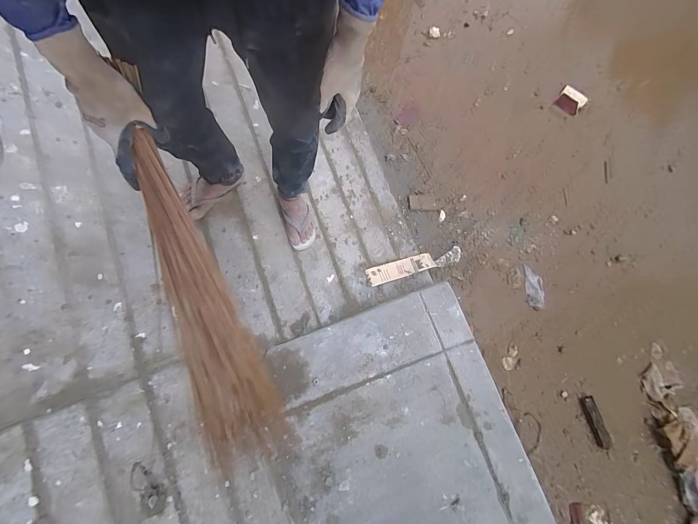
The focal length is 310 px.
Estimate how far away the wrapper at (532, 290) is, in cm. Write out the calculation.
Opposite edges: (530, 267), (536, 310)
Real size ≈ 17.8 cm
Size in the image = √((536 − 530)² + (310 − 267)²) = 43 px
Depth = focal length × real size ÷ size in the image = 310 × 17.8 ÷ 43 = 128.3 cm
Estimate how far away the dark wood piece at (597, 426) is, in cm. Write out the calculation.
Opposite edges: (584, 395), (607, 450)
Real size ≈ 22.4 cm
Size in the image = √((607 − 584)² + (450 − 395)²) = 60 px
Depth = focal length × real size ÷ size in the image = 310 × 22.4 ÷ 60 = 115.7 cm
